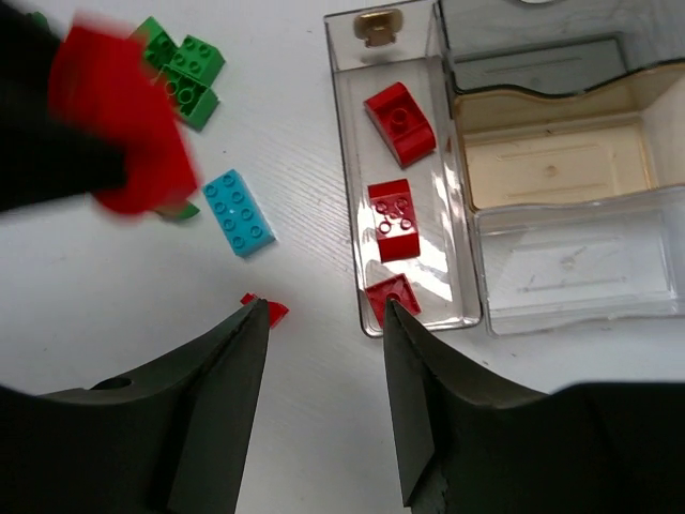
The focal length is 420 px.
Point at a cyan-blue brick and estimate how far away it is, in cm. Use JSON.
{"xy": [241, 220], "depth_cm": 32.9}
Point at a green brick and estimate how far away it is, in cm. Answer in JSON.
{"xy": [196, 59], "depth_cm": 35.1}
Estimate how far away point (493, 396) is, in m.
0.07
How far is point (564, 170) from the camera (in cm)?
32.5
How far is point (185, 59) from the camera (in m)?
0.35
